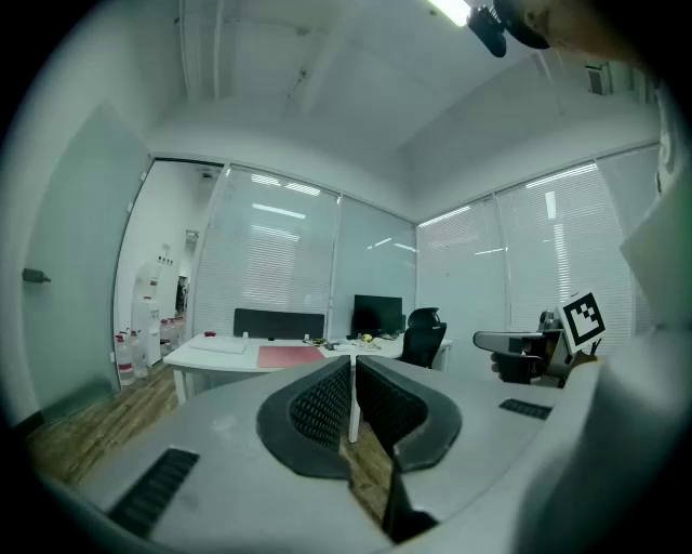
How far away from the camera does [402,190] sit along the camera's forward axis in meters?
2.248

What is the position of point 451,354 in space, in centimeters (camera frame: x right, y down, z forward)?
(118.1, 88.6, 158.4)

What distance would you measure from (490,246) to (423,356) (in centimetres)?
131.1

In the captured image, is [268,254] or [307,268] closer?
[268,254]

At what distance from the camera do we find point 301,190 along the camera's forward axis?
1.526 m

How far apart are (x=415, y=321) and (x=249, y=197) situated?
1.798 meters

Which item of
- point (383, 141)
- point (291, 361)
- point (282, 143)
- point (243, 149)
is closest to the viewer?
point (291, 361)

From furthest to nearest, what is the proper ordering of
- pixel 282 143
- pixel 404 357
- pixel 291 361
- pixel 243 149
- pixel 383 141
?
1. pixel 383 141
2. pixel 282 143
3. pixel 243 149
4. pixel 404 357
5. pixel 291 361

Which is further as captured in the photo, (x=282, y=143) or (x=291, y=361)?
(x=282, y=143)

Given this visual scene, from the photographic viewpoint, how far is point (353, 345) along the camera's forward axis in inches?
49.22

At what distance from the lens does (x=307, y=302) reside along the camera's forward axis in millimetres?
1479

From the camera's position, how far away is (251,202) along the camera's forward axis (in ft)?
4.240

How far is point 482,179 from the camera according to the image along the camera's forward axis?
141.5 cm

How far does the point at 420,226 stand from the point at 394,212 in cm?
46.3

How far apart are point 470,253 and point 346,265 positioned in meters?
1.392

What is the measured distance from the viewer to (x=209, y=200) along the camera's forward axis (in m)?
1.151

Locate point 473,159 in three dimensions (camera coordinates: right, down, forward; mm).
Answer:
(1575, -1484, 1489)

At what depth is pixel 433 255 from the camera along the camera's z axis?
1.989 metres

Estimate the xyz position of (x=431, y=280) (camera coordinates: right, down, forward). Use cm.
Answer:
(108.3, 4.9, 197.4)

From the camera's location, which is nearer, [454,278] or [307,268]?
[307,268]

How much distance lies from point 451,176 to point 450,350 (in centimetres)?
219.6

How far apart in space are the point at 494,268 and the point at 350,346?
1587mm

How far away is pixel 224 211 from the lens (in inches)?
46.25
